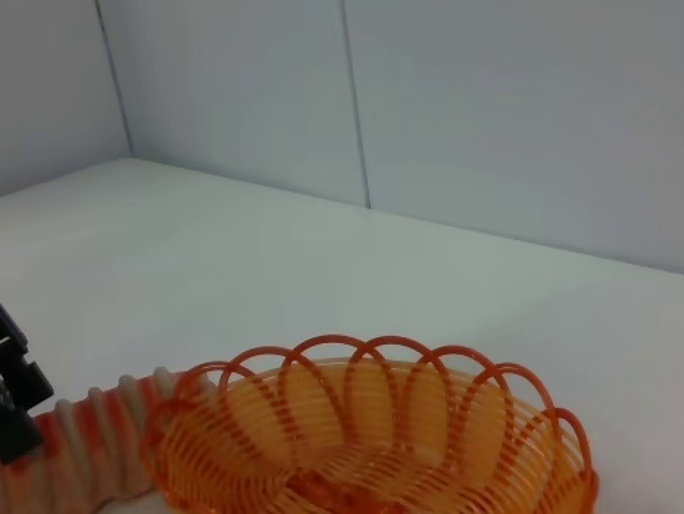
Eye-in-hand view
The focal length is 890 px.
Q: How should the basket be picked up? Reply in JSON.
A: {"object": "basket", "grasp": "pinch the looped rim", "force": "gentle", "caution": "keep it level and avoid bending the thin loops"}
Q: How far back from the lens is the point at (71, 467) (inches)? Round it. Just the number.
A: 16
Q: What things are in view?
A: An orange woven basket, a ridged beige and red object, and part of a black gripper are on or above a white surface with pale panels behind it.
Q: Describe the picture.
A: An orange basket with a looped rim sits on a white surface beside a ridged beige and red object, with pale panels behind and a black gripper part at the left edge.
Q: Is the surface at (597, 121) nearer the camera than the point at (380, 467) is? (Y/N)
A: N
